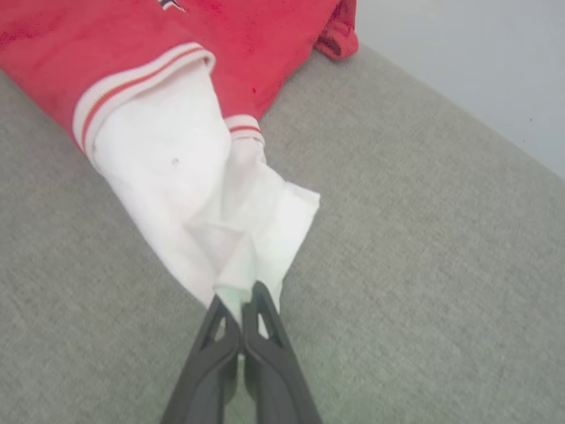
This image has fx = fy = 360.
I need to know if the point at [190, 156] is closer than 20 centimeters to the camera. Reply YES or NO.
YES
